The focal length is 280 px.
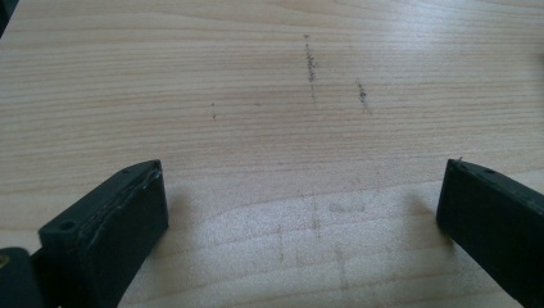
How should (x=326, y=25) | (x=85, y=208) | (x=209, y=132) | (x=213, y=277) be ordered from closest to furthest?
(x=85, y=208) < (x=213, y=277) < (x=209, y=132) < (x=326, y=25)

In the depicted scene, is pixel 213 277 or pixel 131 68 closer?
pixel 213 277

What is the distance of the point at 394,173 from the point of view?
0.104 m

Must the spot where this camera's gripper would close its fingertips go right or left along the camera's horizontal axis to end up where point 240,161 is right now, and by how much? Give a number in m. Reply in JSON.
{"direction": "left", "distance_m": 0.022}

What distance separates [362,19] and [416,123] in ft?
0.209

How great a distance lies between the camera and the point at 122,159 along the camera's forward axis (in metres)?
0.108

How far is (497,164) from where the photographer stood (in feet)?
0.345

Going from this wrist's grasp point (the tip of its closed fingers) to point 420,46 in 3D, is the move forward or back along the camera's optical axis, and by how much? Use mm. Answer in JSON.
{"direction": "forward", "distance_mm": 19}

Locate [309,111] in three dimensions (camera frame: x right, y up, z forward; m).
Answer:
(0.016, 0.018, 0.117)

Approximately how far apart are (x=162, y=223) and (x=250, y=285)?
0.112 ft

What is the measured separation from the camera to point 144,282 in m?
0.083

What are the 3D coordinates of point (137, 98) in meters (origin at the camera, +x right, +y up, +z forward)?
(-0.058, 0.024, 0.120)

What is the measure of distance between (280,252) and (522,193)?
0.067 metres

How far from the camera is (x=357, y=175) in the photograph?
104 mm

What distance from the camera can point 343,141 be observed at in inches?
4.33

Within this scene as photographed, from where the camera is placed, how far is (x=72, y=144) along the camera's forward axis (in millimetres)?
110

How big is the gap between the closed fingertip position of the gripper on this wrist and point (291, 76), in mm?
44

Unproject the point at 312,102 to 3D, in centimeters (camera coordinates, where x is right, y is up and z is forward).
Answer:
(1.7, 2.2, 11.9)

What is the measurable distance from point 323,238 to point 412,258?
29mm

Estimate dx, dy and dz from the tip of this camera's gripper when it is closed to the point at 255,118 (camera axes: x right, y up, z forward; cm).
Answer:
(-1.6, 2.2, 0.2)

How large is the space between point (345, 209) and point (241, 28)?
10.0cm

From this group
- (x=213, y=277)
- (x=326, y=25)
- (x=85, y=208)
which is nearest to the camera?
(x=85, y=208)

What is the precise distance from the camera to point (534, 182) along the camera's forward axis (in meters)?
0.102

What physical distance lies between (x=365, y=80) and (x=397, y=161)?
0.040 meters

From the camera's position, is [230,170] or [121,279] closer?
[121,279]

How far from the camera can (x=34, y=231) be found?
0.086m

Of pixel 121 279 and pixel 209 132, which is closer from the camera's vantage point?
pixel 121 279
